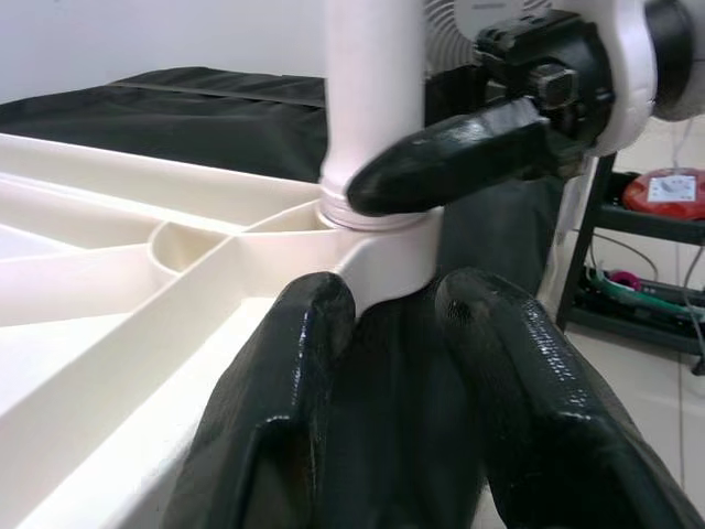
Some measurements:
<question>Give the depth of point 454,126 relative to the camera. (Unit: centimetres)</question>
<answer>14.0 centimetres.</answer>
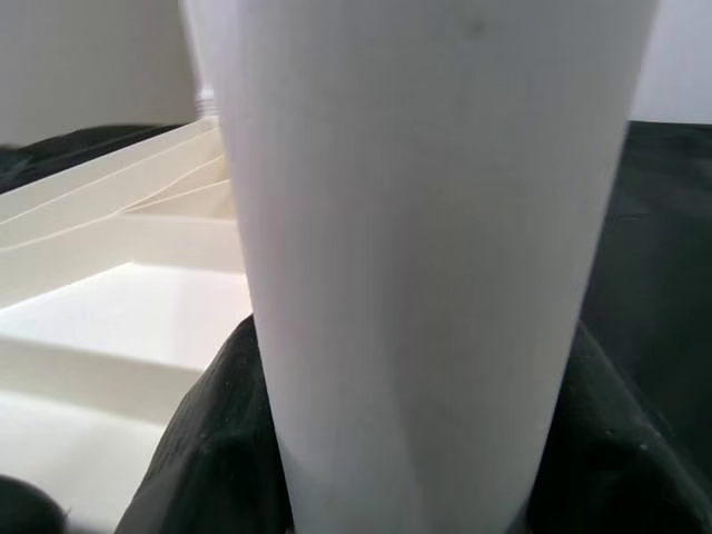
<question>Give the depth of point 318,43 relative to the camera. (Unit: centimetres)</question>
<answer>4.7 centimetres.</answer>
